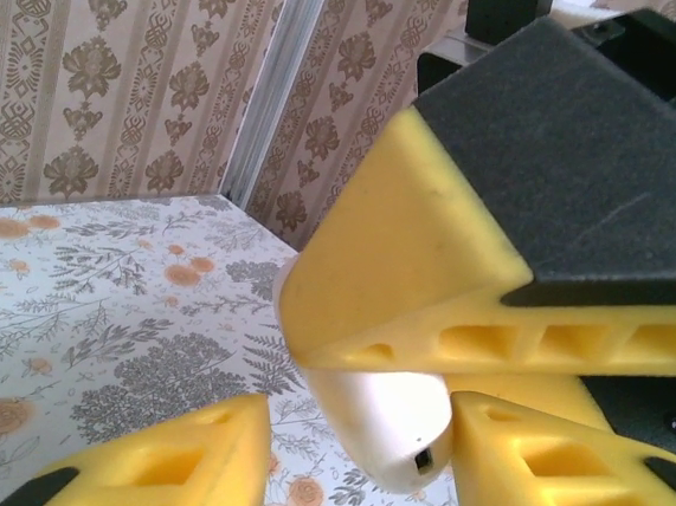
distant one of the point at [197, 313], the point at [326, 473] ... The point at [197, 313].
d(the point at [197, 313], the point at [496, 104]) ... 0.470 m.
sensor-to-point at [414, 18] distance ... 0.632 m.
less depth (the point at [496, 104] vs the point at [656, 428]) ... The point at [496, 104].
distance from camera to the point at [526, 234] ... 0.053 m.
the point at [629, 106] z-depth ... 0.056 m.
